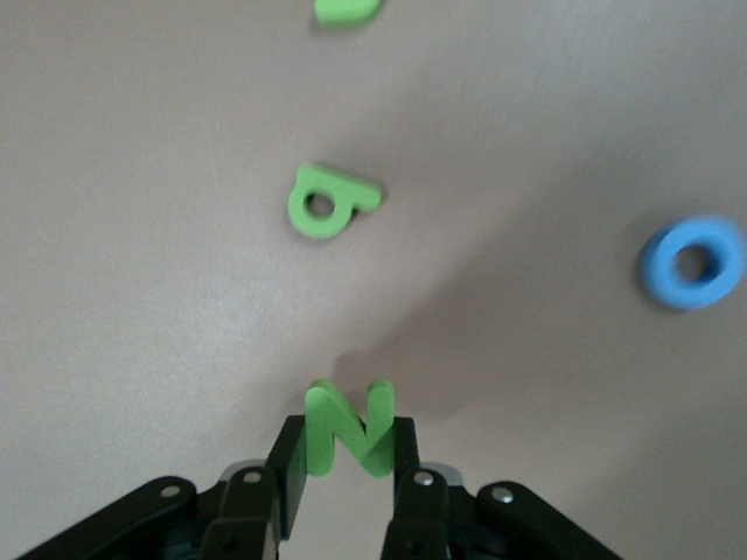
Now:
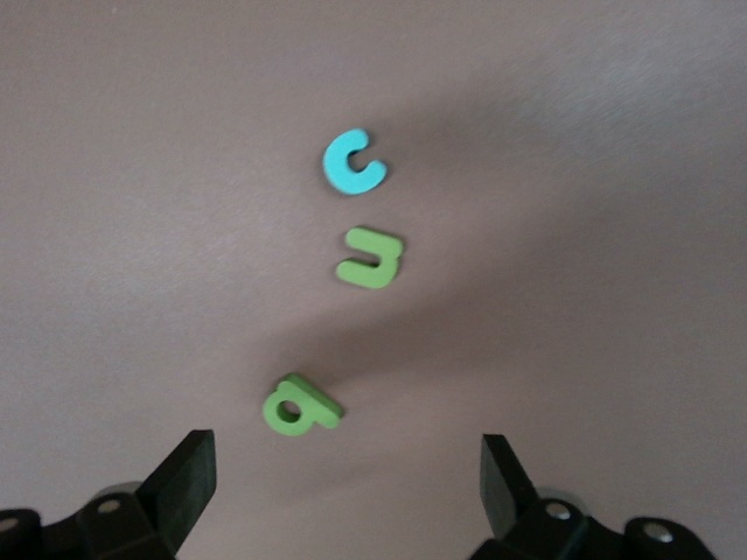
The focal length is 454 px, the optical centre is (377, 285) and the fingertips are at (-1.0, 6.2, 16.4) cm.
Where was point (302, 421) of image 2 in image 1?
[338, 213]
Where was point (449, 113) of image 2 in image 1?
out of view
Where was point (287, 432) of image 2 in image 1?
[325, 233]
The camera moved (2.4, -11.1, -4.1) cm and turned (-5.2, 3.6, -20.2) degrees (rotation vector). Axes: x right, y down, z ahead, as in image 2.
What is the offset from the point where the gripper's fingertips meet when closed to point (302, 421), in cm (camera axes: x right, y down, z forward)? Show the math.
Match in image 1: (338, 213)
Lens distortion: small
Without the rotation = (338, 213) rotated by (5.2, -3.6, 20.2) degrees = (344, 156)
Parallax in y = 156 - 421 = -265 px
Pixels from centre = 156 - 285 = -129 px
Depth = (focal length × move down - pixels from centre × move ahead) / parallax = (454 × (-11.1) - (-129) × (-4.1)) / (-265) = (-5039.4 - 528.9) / (-265) = -5568.3 / (-265) = 21.0 cm
Right of the camera = (x - centre x) × depth / focal length = (302 - 377) × 21.0 / 454 = -3.5 cm
Down from the camera = (y - centre y) × depth / focal length = (421 - 285) × 21.0 / 454 = 6.3 cm
From the fingertips = (right, down, depth) - fingertips = (-3.5, 6.3, 21.0) - (-1.0, 6.2, 16.4) = (-2.5, 0.1, 4.6) cm
Between the fingers? no
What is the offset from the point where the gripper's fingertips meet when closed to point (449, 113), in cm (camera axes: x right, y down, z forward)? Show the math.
Match in image 1: out of view, so can't triangulate
Depth ≈ 18.7 cm
Right of the camera = (x - centre x) × depth / focal length = (449 - 377) × 18.7 / 454 = 3.0 cm
Down from the camera = (y - centre y) × depth / focal length = (113 - 285) × 18.7 / 454 = -7.1 cm
From the fingertips = (right, down, depth) - fingertips = (3.0, -7.1, 18.7) - (-1.0, 6.2, 16.4) = (4.0, -13.3, 2.3) cm
Between the fingers? no
